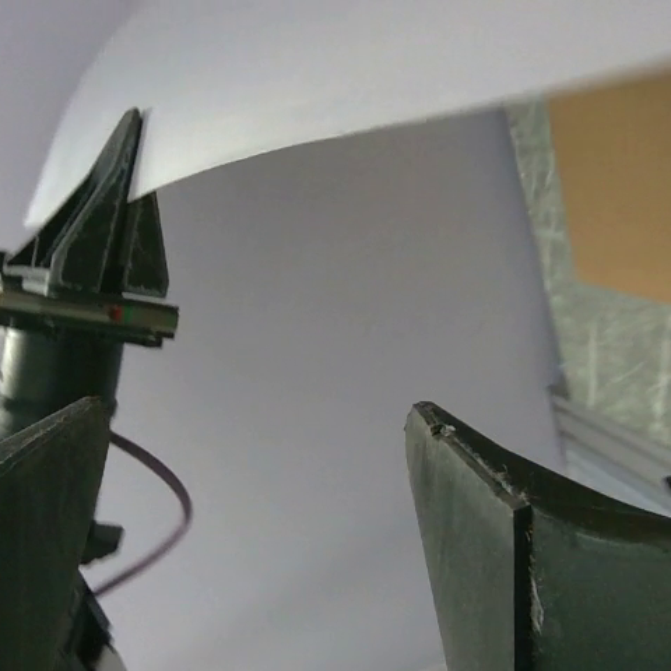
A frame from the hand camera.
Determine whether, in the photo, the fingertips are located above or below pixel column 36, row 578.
above
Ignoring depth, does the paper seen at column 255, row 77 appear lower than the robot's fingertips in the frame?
no
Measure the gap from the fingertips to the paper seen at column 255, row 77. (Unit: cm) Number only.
13.0
